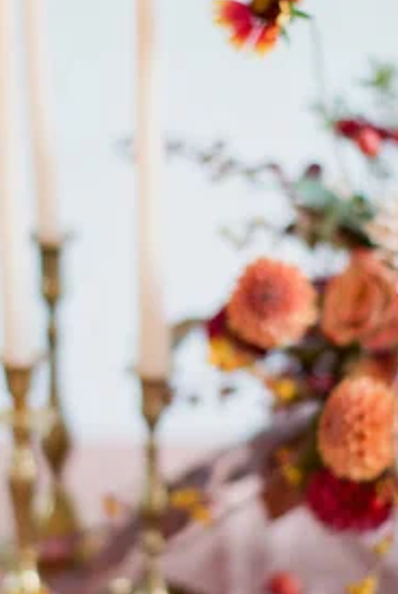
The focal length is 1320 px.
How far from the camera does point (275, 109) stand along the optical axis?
246cm

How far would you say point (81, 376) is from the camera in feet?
8.65

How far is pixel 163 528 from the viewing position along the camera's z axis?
1.14 meters

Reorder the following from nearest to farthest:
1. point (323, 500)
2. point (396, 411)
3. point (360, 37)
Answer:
point (396, 411)
point (323, 500)
point (360, 37)

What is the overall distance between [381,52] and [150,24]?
57.2 inches

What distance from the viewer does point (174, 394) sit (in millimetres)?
1061

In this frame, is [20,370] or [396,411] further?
[20,370]

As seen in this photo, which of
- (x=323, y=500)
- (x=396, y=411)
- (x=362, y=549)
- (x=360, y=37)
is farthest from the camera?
(x=360, y=37)

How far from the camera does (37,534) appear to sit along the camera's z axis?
1.20 m

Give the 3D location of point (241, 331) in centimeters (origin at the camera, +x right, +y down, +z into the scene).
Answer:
(3, 3, 102)

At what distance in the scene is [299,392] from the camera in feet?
3.44

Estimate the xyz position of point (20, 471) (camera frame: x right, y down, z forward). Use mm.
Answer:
(-145, 143, 1065)

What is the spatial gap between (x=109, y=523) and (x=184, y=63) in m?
1.37

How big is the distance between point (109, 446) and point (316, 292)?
56 cm

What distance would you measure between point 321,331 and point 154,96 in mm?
227

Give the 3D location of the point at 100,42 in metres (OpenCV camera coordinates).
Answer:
(-0.18, -0.47, 2.45)

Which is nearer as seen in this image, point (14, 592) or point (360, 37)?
point (14, 592)

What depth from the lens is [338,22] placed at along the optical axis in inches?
94.2

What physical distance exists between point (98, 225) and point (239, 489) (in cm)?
131

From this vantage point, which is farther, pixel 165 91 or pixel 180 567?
pixel 165 91

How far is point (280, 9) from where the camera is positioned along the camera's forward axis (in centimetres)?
95

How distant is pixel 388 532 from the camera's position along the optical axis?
108cm

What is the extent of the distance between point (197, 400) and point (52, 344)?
168 millimetres
